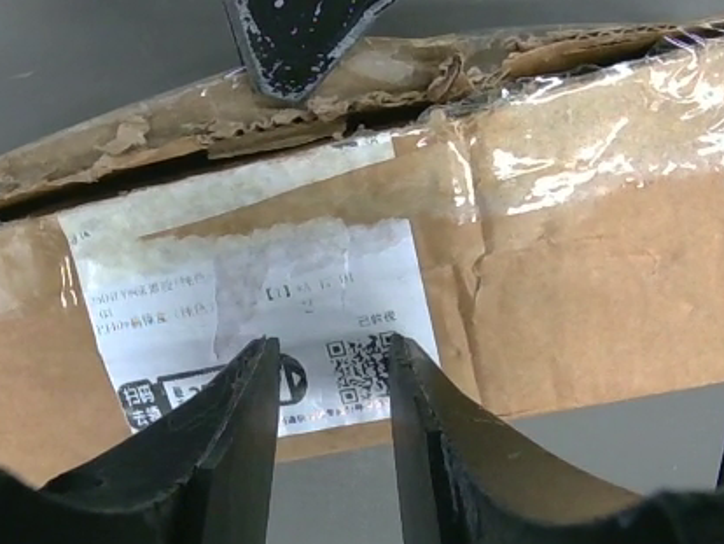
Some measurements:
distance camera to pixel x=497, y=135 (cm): 13.9
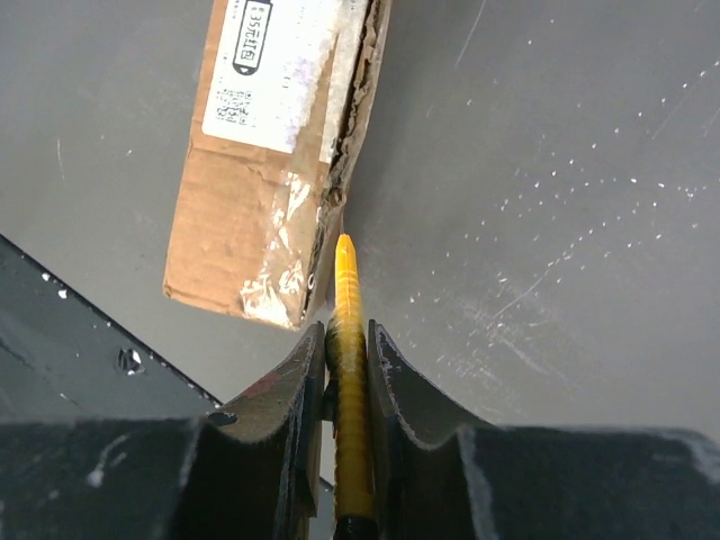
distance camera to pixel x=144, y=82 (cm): 28.4
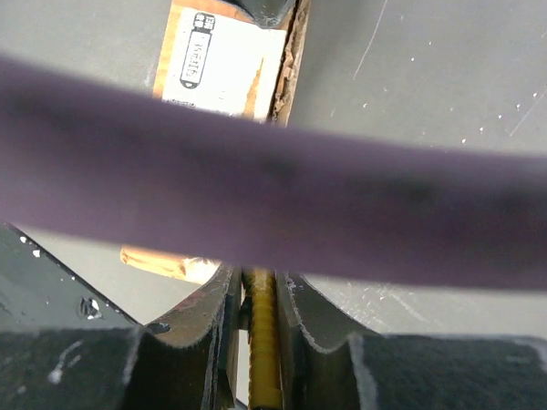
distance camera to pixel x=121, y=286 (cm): 29.7
